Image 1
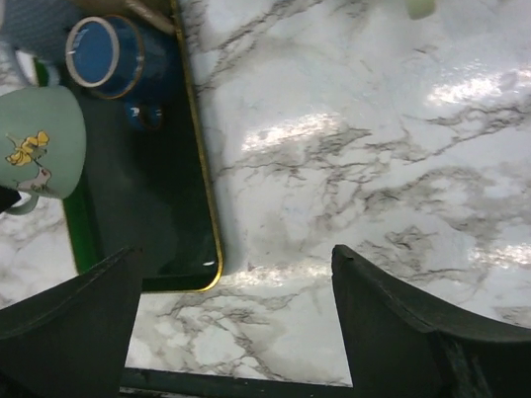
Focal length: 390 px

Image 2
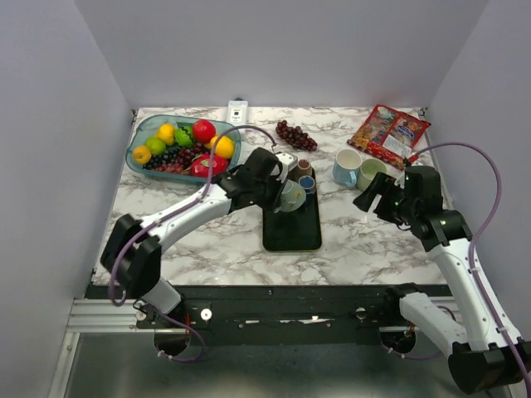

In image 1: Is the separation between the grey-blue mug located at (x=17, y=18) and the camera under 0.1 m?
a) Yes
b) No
b)
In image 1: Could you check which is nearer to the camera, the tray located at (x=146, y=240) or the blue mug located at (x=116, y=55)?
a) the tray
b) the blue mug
b)
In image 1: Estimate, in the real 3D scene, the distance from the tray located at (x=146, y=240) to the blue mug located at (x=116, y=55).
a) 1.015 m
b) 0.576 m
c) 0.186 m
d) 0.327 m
c)
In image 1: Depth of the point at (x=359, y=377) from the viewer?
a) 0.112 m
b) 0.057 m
a)
